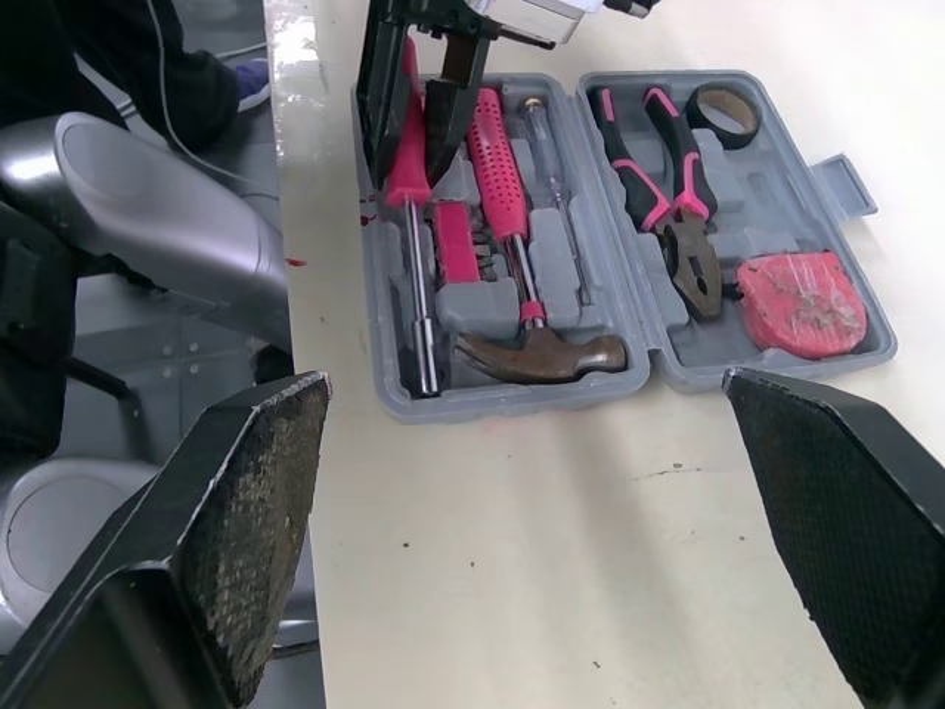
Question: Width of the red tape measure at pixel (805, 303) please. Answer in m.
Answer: 0.06 meters.

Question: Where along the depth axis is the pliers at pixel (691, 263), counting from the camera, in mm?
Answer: 279 millimeters.

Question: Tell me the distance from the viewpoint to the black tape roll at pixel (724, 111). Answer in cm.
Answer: 33 centimeters.

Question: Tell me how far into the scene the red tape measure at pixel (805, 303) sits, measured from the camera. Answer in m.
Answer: 0.27 meters.

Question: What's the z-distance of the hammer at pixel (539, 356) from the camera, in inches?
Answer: 10 inches.

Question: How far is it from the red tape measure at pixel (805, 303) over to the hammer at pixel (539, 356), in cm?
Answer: 14 centimeters.

